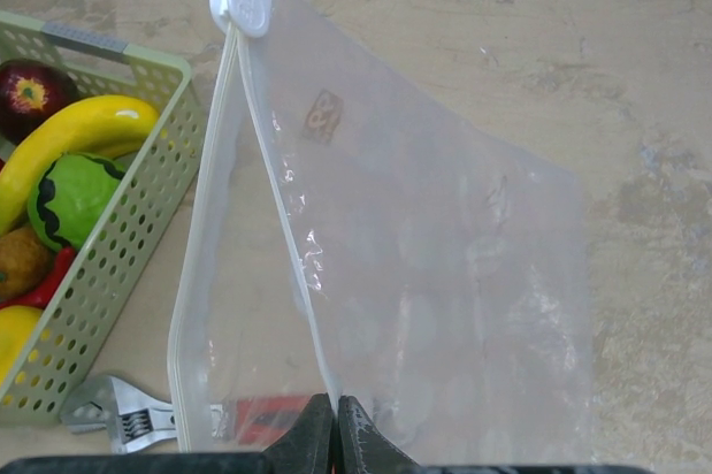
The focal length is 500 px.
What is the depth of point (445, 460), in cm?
32.9
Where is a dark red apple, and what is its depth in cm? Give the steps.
Position in the image: (28, 89)
Edge pixels: (2, 64), (44, 120)
Apparent span = sqrt((44 - 2)^2 + (120 - 64)^2) = 70 px
Actual span ≈ 5.4 cm
Depth = focal length * actual span / apparent span = 500 * 5.4 / 70 = 38.6 cm
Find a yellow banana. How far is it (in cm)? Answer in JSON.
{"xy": [102, 125], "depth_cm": 38.7}
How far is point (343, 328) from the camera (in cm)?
32.5
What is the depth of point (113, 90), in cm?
42.7
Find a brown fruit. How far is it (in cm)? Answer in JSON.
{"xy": [14, 261], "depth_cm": 35.7}
